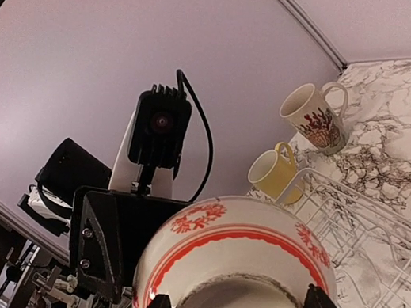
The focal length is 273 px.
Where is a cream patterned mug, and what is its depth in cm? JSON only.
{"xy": [316, 117], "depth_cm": 49.7}
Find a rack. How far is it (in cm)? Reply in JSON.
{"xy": [395, 250], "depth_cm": 31.4}
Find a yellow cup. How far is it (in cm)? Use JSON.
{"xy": [275, 172], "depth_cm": 51.2}
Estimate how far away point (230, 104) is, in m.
0.75
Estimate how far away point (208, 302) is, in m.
0.09
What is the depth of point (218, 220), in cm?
11.7
